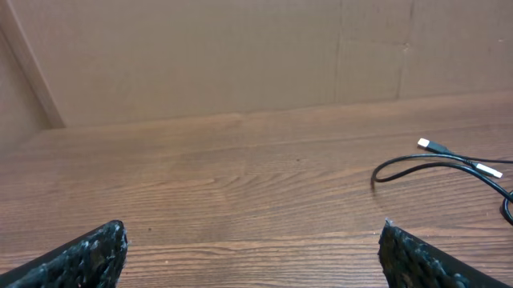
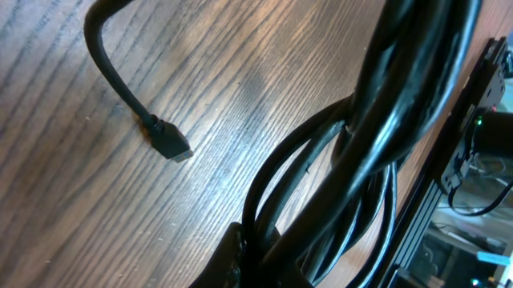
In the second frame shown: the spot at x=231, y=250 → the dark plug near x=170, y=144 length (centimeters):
10.9
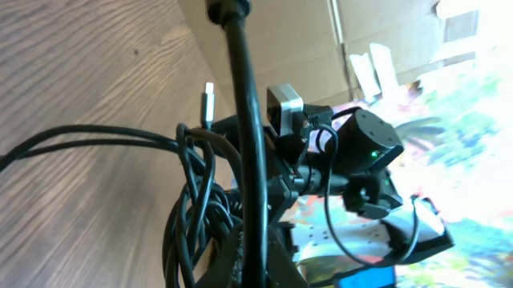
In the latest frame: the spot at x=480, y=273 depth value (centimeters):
168.8
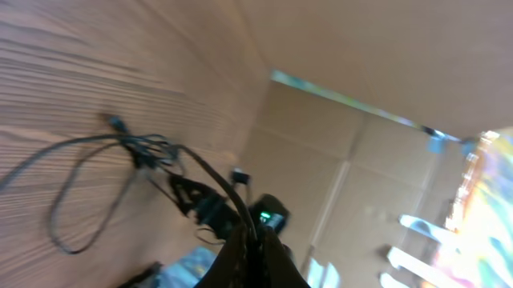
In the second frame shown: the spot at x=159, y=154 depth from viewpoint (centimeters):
16.6
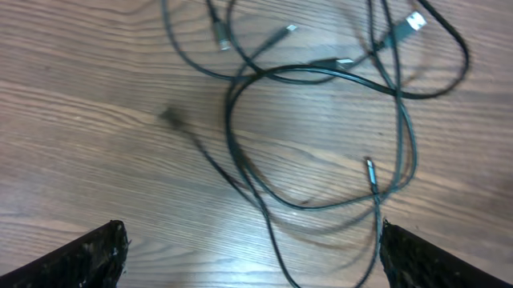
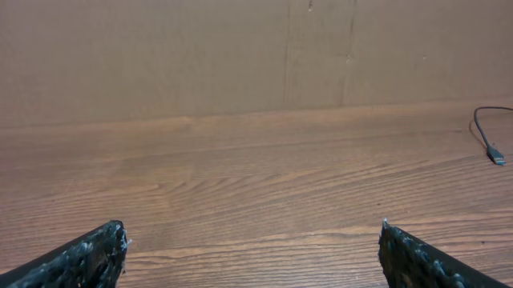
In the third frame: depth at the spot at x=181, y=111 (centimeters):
59.1
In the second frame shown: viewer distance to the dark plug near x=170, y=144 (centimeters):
16.5
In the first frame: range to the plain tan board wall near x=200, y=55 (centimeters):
56.3
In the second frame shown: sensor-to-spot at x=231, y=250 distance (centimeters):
7.2
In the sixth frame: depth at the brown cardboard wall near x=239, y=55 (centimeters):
56.8
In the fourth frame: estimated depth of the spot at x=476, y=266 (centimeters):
95.1
